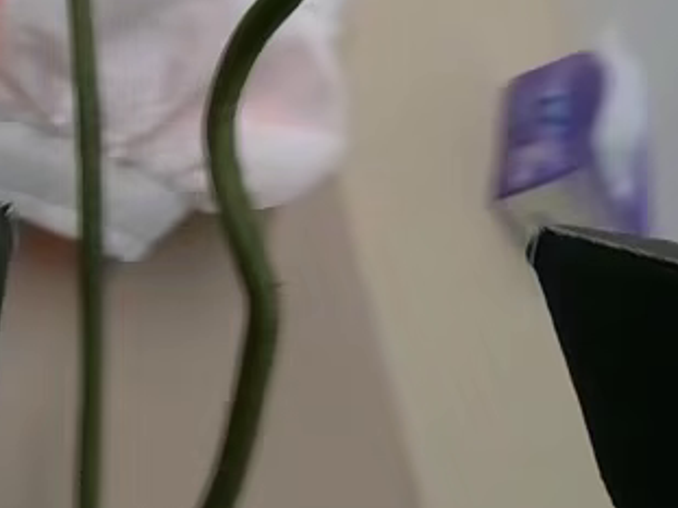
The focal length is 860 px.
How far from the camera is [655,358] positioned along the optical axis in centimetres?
8.2

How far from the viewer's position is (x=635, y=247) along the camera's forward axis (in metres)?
0.087

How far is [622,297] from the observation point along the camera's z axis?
0.288 feet

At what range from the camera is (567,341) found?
0.100 m

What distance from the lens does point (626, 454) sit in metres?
0.088

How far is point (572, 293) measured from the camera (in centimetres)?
9.8
